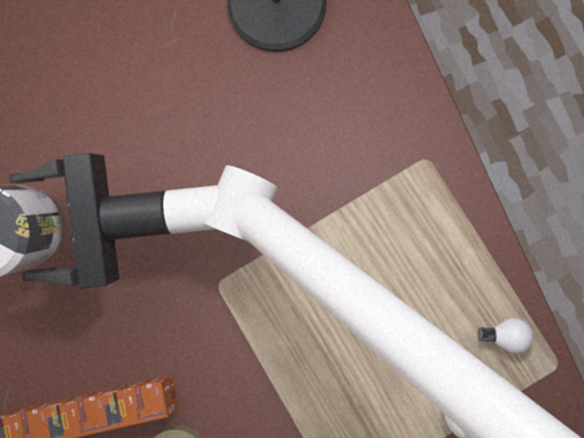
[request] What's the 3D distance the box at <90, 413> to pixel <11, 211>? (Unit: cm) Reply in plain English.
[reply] Pixel <11, 211> lies at a distance from the box at <90, 413> of about 24.3cm.
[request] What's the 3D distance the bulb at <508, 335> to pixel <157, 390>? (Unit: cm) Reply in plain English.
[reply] Pixel <157, 390> lies at a distance from the bulb at <508, 335> of about 38.6cm.
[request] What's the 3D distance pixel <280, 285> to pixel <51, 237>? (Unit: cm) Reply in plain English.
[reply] Pixel <51, 237> lies at a distance from pixel <280, 285> of about 25.1cm.
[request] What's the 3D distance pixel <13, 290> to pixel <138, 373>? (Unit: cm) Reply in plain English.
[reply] Pixel <138, 373> lies at a distance from pixel <13, 290> of about 18.1cm.
